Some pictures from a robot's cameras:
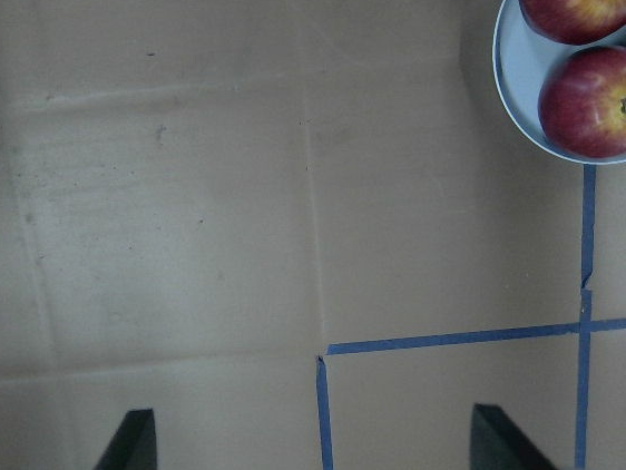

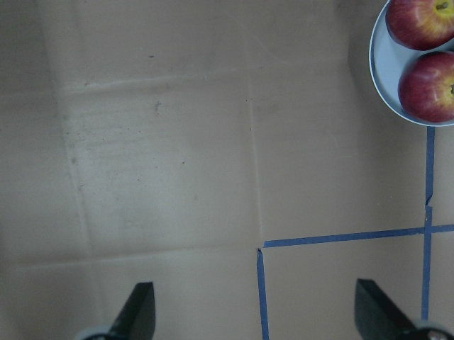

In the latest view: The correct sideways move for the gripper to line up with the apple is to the right.
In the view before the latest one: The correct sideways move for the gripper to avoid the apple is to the left.
